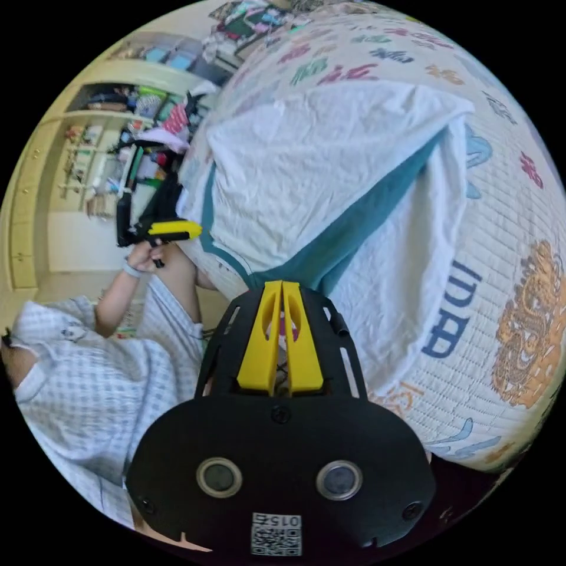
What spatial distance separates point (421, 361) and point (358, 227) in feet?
0.467

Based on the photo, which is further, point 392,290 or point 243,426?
point 392,290

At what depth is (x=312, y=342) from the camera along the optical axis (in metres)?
0.075

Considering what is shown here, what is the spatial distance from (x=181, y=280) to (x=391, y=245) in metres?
0.550

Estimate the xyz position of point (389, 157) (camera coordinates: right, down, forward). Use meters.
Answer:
(0.109, -0.135, 0.120)

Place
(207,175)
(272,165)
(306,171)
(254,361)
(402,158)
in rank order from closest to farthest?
(254,361) → (402,158) → (306,171) → (272,165) → (207,175)

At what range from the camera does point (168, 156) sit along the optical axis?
1.563m

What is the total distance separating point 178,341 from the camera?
35.0 centimetres

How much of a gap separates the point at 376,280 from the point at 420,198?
0.091 meters

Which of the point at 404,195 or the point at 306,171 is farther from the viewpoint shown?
the point at 306,171

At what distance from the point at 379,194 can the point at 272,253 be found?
0.151 meters

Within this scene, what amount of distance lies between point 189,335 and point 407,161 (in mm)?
534

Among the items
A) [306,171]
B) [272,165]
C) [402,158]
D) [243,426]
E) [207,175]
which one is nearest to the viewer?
[243,426]

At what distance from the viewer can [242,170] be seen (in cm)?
27.2

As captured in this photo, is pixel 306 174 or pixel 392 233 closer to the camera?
pixel 392 233

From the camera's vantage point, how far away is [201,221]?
1.197ft

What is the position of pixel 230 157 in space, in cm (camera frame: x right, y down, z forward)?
(-12.3, -29.7, 30.1)

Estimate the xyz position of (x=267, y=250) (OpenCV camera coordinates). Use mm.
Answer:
(-25, -51, 231)

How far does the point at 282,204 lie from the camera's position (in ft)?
0.692

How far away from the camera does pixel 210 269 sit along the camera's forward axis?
35.7 cm

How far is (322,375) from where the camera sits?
0.061m

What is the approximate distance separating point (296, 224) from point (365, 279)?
0.352ft

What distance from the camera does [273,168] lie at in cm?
22.2
